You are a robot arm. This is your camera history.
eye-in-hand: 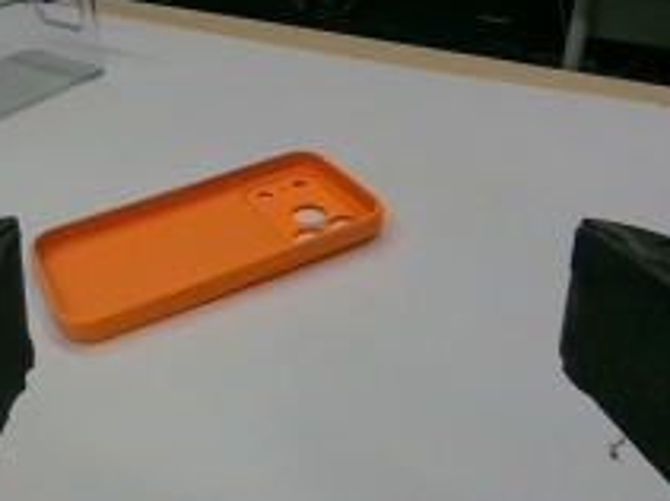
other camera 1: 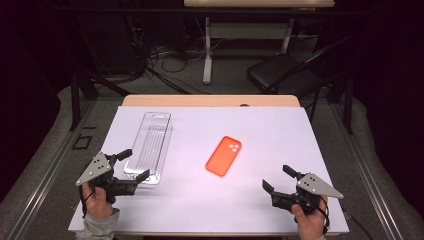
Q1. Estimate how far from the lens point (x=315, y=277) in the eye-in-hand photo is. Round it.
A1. Looks like 30 centimetres.

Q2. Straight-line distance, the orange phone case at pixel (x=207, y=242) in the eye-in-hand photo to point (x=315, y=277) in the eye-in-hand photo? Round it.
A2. Straight line: 5 centimetres.

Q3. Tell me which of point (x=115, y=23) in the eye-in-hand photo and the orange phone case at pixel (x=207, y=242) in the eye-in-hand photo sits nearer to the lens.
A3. The orange phone case at pixel (x=207, y=242) in the eye-in-hand photo is the nearer one.

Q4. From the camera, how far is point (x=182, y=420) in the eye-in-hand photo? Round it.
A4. About 23 centimetres.

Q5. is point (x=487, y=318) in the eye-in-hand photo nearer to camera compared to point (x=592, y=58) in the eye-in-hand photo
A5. Yes

